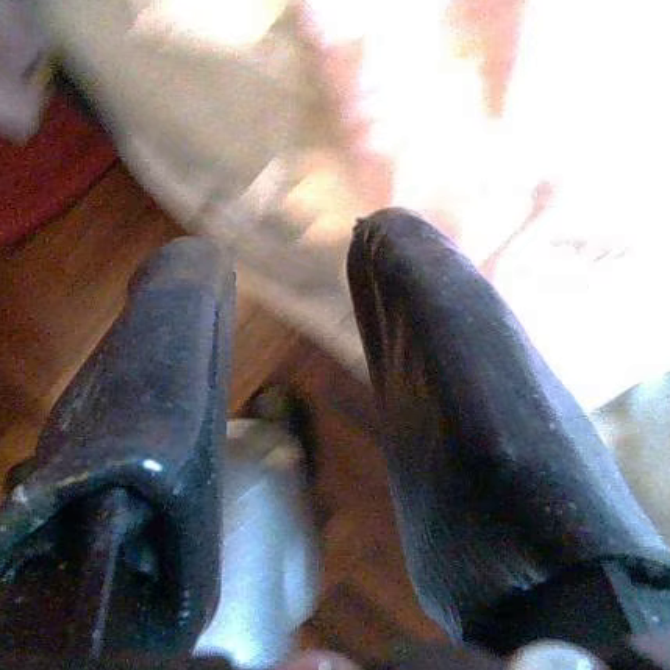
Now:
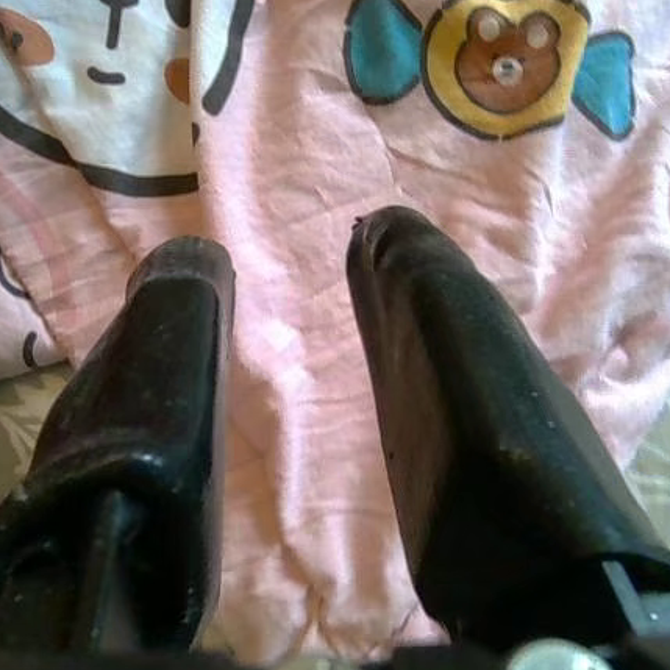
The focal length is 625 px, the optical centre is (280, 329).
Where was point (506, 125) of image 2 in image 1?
out of view
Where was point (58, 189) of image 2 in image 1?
out of view
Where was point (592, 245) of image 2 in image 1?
out of view
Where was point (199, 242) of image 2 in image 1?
on the gripper
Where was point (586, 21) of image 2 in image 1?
out of view
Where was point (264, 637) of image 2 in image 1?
hidden
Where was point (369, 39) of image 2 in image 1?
out of view
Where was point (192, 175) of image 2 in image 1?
out of view
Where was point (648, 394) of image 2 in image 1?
out of view
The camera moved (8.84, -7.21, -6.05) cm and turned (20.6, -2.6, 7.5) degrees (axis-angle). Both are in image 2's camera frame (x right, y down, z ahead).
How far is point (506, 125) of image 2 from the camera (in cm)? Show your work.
In image 1: out of view, so can't triangulate
Depth by eye ~ 27.6 cm
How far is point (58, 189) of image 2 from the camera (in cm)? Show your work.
In image 1: out of view, so can't triangulate
Depth by eye ~ 28.9 cm
